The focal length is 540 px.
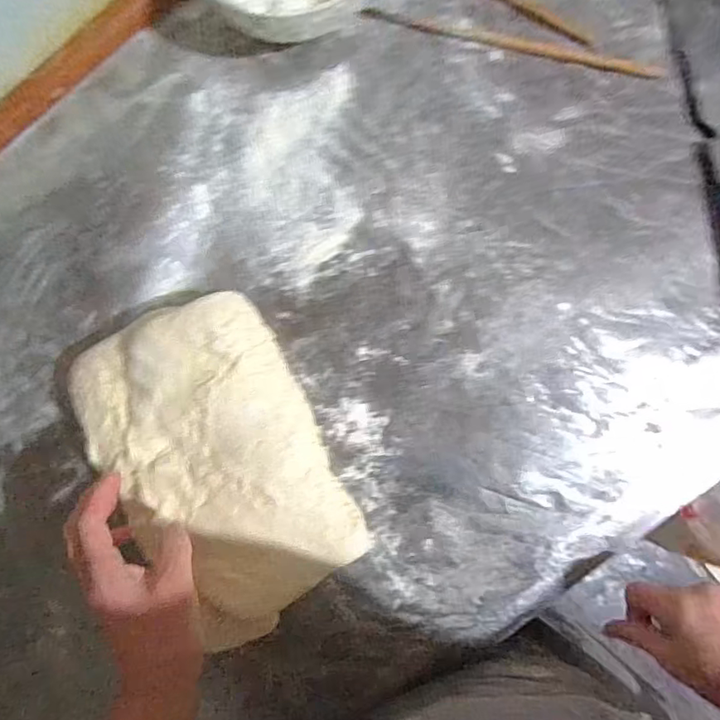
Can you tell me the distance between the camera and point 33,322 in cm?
44.6

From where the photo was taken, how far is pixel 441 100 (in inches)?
18.69

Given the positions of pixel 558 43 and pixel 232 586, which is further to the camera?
pixel 558 43

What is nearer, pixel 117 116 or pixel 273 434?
pixel 273 434

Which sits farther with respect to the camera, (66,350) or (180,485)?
(66,350)

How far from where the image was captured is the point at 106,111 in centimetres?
46.4

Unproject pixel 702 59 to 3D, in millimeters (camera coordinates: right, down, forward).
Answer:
(257, -226, 482)

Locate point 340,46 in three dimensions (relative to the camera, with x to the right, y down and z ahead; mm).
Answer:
(-20, -250, 471)

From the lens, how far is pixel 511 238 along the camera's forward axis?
0.47 meters

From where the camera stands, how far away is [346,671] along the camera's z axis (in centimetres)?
42.1

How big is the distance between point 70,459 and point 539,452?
1.296 ft

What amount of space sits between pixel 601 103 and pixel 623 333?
0.18 m

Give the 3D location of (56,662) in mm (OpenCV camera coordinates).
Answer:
(-267, 267, 424)

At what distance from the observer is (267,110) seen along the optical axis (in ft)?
1.53

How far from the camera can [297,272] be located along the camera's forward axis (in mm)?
461

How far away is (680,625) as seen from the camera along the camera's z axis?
1.252 ft

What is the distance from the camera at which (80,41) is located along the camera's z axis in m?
0.46

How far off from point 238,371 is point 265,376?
2.2cm

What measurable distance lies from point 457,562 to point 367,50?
1.378 feet

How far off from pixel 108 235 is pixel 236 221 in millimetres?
110

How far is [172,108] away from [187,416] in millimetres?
266
